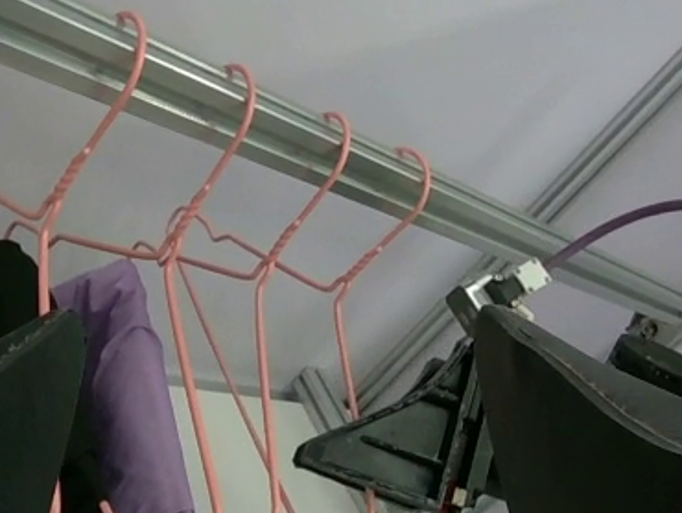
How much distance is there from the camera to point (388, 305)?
1099 mm

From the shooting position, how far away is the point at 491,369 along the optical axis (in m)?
0.142

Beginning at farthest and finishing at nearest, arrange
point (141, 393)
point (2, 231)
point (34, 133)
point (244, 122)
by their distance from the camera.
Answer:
point (2, 231)
point (34, 133)
point (141, 393)
point (244, 122)

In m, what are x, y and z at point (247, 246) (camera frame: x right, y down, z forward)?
(-0.113, -0.012, 0.856)

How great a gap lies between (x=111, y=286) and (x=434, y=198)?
26.0cm

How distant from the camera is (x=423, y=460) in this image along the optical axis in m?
0.416

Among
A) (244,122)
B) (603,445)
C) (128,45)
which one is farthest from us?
(244,122)

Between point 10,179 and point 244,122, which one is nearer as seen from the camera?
point 244,122

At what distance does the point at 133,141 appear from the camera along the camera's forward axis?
27.43 inches

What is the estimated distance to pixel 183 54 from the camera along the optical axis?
332 millimetres

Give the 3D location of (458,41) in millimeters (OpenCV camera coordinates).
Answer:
(126, -235, 795)

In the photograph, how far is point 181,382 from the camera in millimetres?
973

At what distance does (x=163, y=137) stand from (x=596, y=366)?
2.136 ft

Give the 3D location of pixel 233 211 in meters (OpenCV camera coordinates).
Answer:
(-0.125, -0.052, 0.822)

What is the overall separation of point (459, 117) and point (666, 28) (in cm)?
29.4

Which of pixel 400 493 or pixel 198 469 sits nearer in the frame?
pixel 400 493

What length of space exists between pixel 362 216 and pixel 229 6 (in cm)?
36.0

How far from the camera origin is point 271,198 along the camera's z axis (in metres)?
0.836

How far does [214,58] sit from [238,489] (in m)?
0.514

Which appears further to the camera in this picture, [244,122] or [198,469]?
[198,469]

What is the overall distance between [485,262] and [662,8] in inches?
16.38

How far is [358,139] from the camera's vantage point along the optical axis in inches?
16.23

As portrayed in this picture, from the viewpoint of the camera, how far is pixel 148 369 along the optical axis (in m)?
0.484
